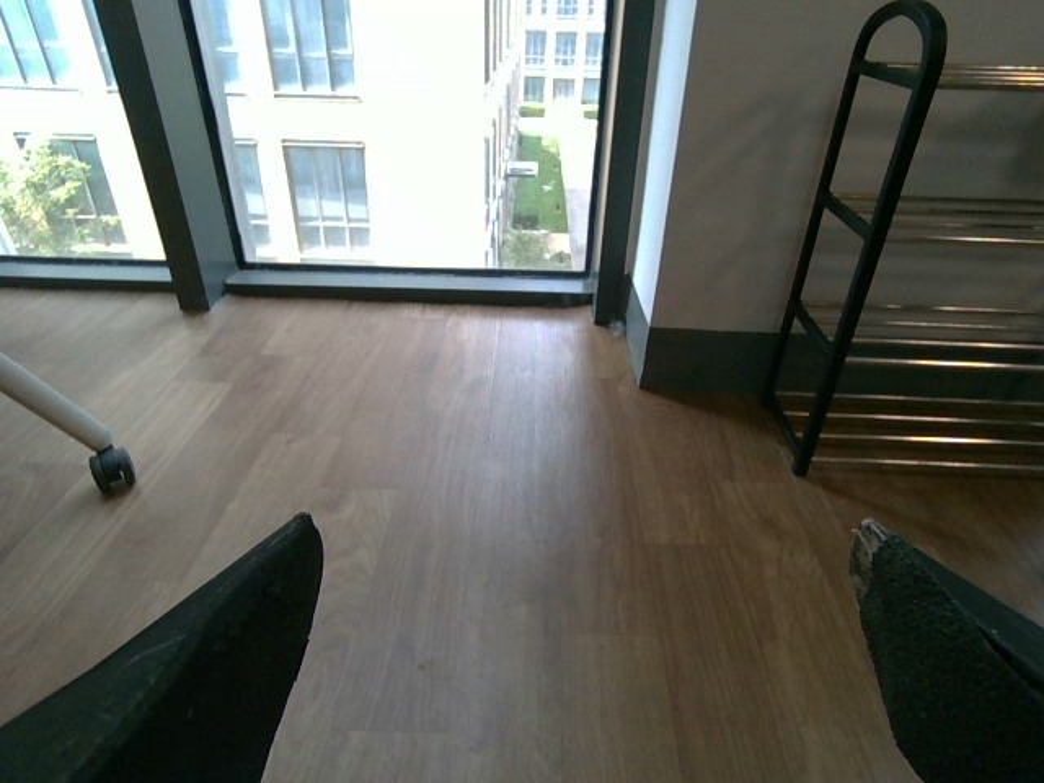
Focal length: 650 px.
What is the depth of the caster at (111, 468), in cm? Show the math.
Real span ≈ 5.6 cm
Edge pixels: (102, 450), (121, 488)
Span in the image = sqrt((121 - 102)^2 + (488 - 450)^2) = 42 px
Depth = focal length * real span / span in the image = 650 * 5.6 / 42 = 86.7 cm
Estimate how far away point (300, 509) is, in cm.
81.8
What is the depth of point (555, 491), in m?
0.85
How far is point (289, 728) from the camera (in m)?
0.57
